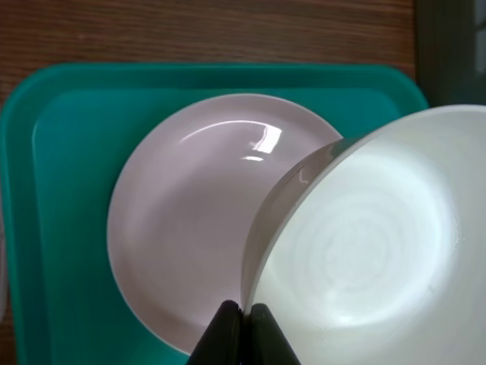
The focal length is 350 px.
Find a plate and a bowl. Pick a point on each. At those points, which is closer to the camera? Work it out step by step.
Plate: at (186, 215), depth ≈ 24.5 cm
Bowl: at (405, 236), depth ≈ 14.0 cm
Depths: 14.0 < 24.5
Closer to the camera: bowl
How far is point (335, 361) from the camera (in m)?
0.14
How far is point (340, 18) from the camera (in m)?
0.26
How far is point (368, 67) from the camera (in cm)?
25.4
